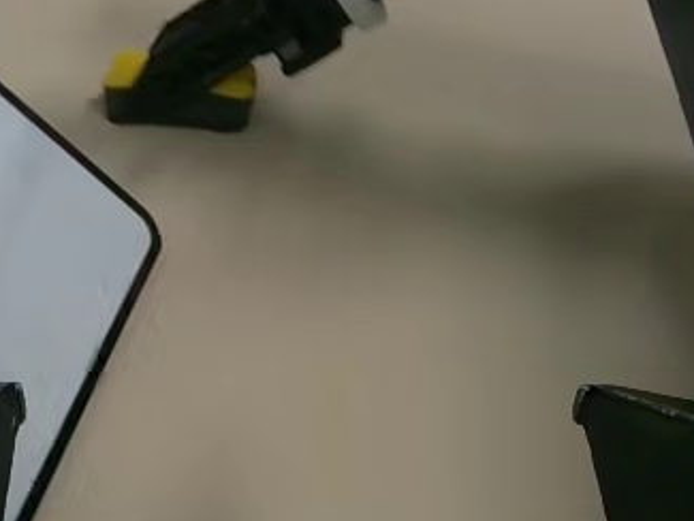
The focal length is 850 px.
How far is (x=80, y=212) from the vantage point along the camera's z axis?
0.307 m

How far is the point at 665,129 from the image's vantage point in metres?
0.443

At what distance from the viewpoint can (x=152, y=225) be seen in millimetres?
336

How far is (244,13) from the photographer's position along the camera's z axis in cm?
35.4

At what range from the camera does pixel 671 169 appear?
41.7cm

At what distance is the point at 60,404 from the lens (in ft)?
0.860

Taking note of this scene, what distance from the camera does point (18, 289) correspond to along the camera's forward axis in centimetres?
26.9

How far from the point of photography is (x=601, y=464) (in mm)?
104

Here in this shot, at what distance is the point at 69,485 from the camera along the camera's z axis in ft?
0.827
